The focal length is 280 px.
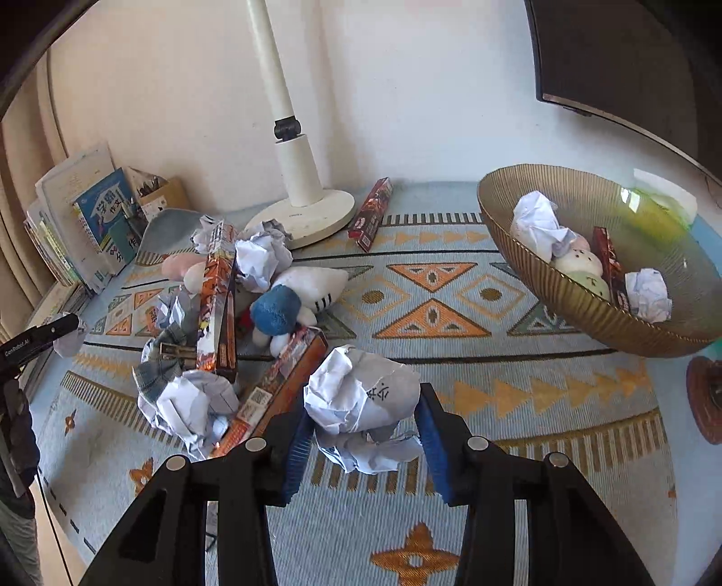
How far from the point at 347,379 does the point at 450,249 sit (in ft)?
0.675

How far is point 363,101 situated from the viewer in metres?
0.303

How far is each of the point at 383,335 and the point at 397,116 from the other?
32.0 centimetres

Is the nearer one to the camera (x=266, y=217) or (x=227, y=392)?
(x=227, y=392)

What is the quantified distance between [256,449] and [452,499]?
0.059 metres

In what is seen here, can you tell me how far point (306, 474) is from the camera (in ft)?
0.459

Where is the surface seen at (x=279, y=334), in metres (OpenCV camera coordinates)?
(-0.059, 0.010, 0.190)

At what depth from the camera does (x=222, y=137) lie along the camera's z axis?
1.152 feet

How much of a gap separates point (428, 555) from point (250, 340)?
20.3 centimetres

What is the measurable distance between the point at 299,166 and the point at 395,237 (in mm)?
165

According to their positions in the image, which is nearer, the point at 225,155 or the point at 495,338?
the point at 495,338

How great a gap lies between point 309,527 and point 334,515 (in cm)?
1.6

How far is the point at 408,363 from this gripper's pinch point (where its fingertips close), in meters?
0.061

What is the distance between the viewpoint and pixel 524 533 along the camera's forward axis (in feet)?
0.307

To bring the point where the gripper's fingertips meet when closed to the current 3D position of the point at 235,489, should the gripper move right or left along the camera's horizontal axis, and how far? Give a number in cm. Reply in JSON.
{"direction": "left", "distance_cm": 3.4}

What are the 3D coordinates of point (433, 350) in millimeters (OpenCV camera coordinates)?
(47, 21, 186)

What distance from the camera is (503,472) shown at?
6.1 centimetres

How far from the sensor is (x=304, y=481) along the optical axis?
13.7 centimetres

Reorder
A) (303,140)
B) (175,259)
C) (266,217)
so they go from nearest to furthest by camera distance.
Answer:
(175,259) → (303,140) → (266,217)

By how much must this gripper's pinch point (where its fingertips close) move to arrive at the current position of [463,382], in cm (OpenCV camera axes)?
(6.2, 0.3, 3.6)

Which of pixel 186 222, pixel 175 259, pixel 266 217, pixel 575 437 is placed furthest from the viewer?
pixel 186 222

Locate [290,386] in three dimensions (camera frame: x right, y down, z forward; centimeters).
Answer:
(-4.6, 4.2, 16.9)

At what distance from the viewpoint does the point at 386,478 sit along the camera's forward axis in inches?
5.23

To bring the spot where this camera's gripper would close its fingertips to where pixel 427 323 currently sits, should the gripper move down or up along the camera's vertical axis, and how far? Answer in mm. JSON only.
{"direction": "up", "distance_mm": 34}

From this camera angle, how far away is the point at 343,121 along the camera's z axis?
1.078ft

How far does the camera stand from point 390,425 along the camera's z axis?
0.353 ft

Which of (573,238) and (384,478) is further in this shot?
(573,238)
